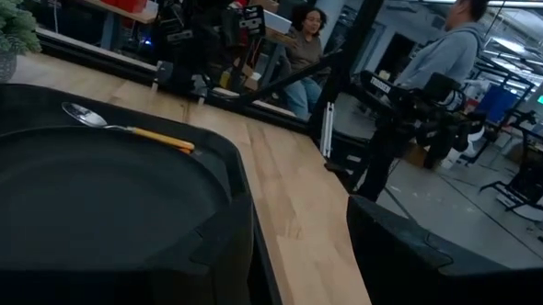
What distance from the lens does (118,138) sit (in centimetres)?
41.4

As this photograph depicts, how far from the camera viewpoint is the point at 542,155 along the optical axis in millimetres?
3923

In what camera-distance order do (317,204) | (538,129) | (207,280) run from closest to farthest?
(207,280)
(317,204)
(538,129)

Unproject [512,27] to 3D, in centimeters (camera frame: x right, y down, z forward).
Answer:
(364.3, -190.2, 442.7)

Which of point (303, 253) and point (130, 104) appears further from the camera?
point (130, 104)

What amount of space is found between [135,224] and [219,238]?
0.953 feet

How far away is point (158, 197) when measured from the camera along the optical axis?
1.228ft

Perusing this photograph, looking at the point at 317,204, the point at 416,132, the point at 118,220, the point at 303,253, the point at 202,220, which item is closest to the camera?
the point at 118,220

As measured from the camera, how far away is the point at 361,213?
3.55 inches

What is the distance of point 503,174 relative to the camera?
446.2 cm

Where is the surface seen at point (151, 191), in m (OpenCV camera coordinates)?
(-0.151, 0.049, 0.378)

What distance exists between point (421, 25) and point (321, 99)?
15.811 ft

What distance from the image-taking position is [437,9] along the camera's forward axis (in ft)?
14.85

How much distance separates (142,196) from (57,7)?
9.312 ft

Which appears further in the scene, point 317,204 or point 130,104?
point 130,104

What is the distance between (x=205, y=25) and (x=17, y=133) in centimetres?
34.1

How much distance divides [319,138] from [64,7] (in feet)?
8.69

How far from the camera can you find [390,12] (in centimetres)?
474.6

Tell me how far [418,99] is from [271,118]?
1.321ft

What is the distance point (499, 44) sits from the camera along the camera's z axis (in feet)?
14.95

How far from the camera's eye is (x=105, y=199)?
336 millimetres

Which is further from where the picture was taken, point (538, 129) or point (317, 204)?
point (538, 129)

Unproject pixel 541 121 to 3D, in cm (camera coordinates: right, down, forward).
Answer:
(381.6, -43.7, 409.1)
